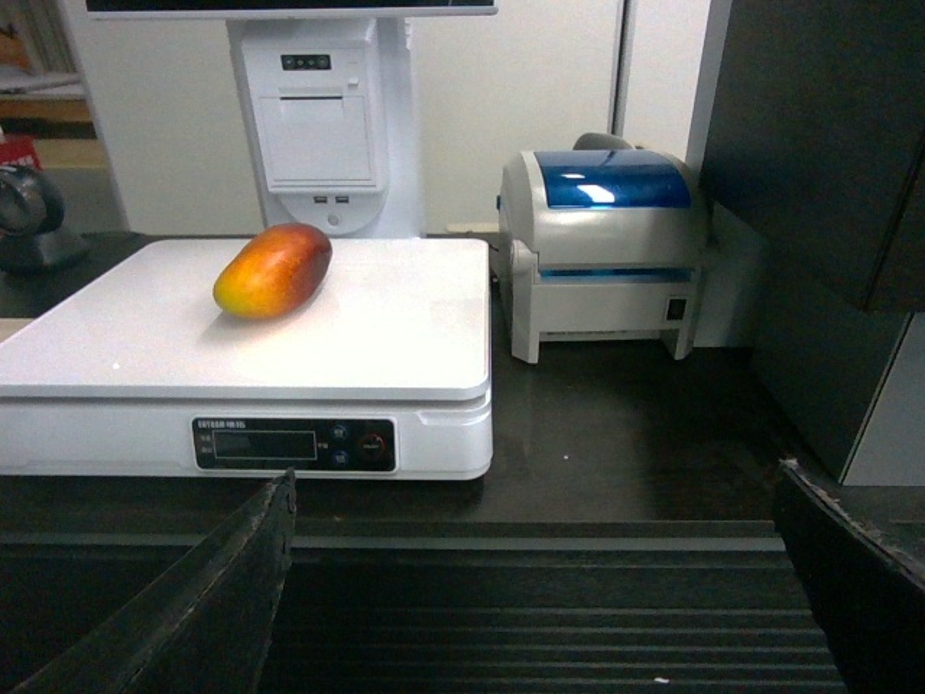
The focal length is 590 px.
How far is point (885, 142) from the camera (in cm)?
26.8
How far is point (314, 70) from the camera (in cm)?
55.6
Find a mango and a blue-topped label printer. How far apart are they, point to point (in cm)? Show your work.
Mango: pixel (278, 271), depth ≈ 42.2 cm
Blue-topped label printer: pixel (601, 224), depth ≈ 49.0 cm
Difference in the image plane ≈ 25.2 cm
Depth difference = 49.0 - 42.2 = 6.8 cm
Straight-line distance = √(difference in the image plane² + depth difference²) = √(25.2² + 6.8²) = 26.1 cm
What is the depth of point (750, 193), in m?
0.416
